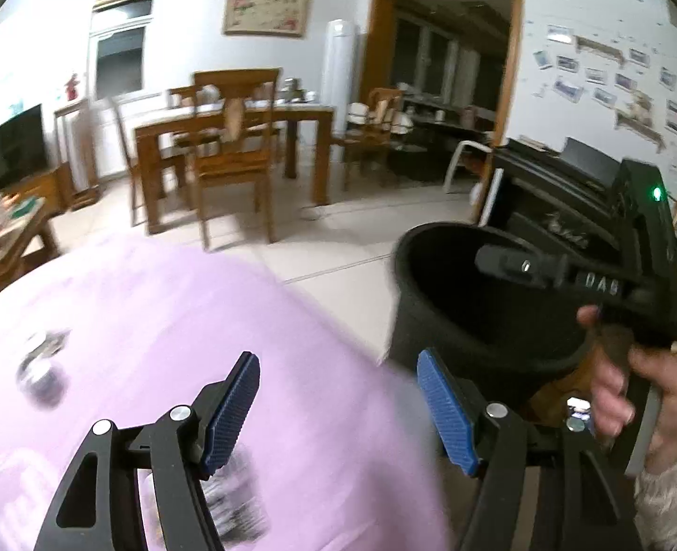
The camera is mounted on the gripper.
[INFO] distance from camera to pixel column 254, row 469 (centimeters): 13.0
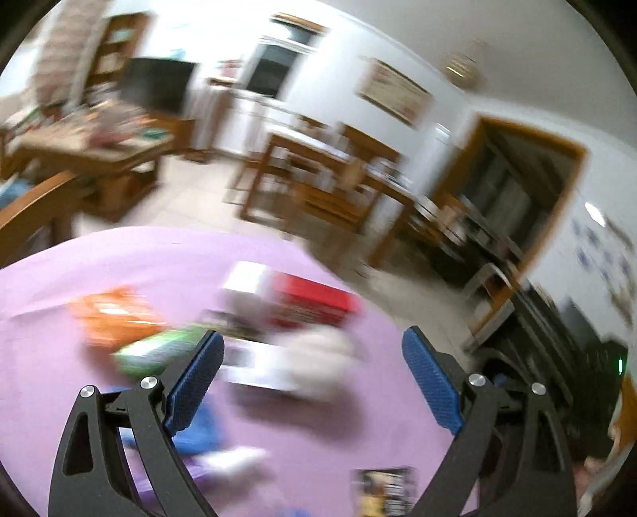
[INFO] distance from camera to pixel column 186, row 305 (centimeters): 21.2
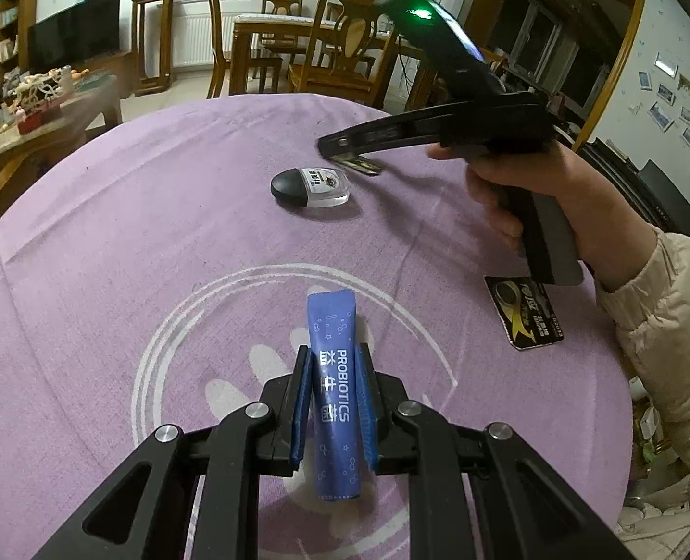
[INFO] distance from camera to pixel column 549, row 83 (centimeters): 311.9
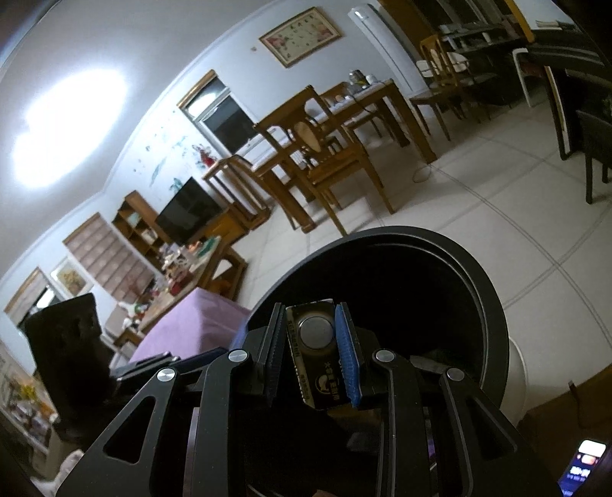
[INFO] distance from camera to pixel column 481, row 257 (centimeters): 93.3
